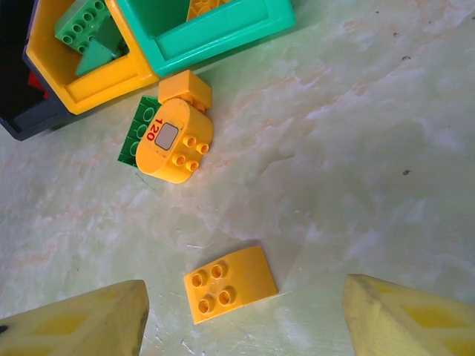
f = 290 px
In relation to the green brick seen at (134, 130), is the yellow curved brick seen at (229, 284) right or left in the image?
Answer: right
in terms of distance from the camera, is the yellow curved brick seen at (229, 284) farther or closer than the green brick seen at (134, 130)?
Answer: closer
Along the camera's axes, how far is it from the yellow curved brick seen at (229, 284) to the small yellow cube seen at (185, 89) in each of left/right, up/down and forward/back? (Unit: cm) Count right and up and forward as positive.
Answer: [-3.6, 13.3, 4.4]
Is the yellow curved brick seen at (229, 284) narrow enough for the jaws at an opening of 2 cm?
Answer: Nope
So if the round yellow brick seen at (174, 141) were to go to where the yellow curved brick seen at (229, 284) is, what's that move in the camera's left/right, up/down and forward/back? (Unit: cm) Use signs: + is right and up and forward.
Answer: [4.1, -9.2, -3.6]
